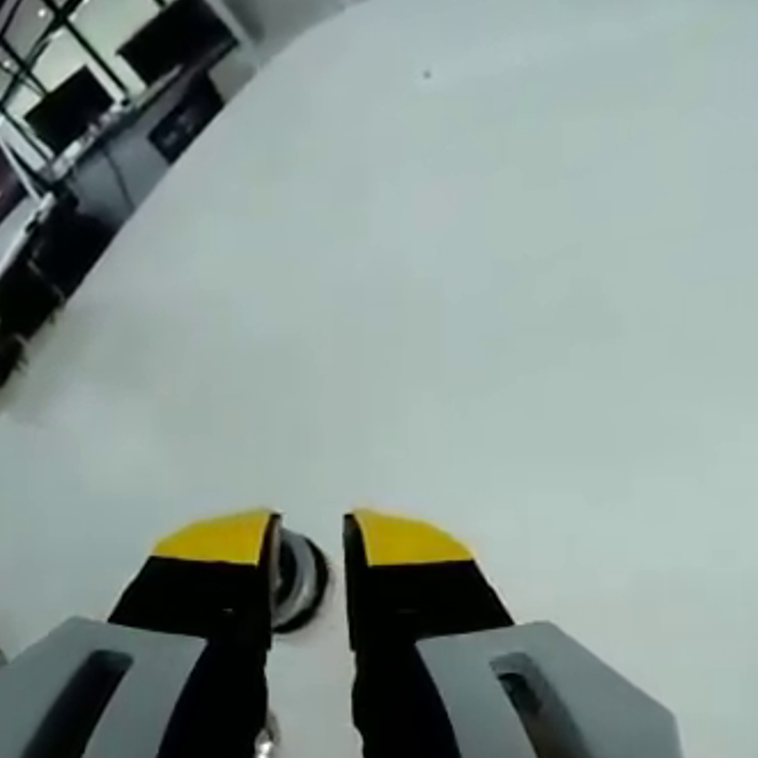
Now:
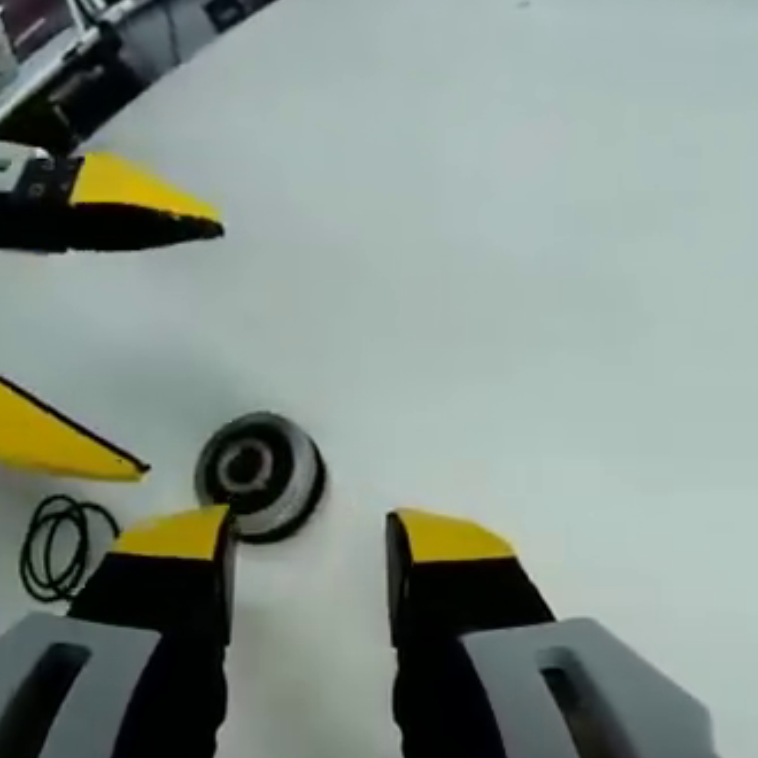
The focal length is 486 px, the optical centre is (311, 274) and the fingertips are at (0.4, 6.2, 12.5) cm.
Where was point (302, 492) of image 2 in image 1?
[306, 585]
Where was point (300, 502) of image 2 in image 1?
[307, 593]
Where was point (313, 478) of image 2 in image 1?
[316, 572]
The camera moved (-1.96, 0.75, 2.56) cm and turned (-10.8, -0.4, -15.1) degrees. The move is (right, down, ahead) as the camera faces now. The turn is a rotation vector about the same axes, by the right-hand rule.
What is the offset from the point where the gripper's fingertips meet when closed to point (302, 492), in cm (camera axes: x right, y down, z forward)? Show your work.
In image 1: (306, 585)
Lens distortion: too large to triangulate
Estimated depth ≈ 13.3 cm
Right of the camera ≈ -0.3 cm
Down from the camera ≈ 6.4 cm
Offset = (right, down, depth) - fingertips = (-0.3, 6.4, 13.3) - (0.4, 6.2, 12.5) = (-0.7, 0.2, 0.8) cm
Would the fingertips close on that exact spot? maybe
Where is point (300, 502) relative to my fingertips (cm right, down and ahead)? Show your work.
In image 1: (307, 593)
Lens distortion: too large to triangulate
Estimated depth ≈ 13.4 cm
Right of the camera ≈ -0.3 cm
Down from the camera ≈ 6.8 cm
Offset = (right, down, depth) - fingertips = (-0.3, 6.8, 13.4) - (0.4, 6.2, 12.5) = (-0.7, 0.6, 0.9) cm
Would the fingertips close on that exact spot? maybe
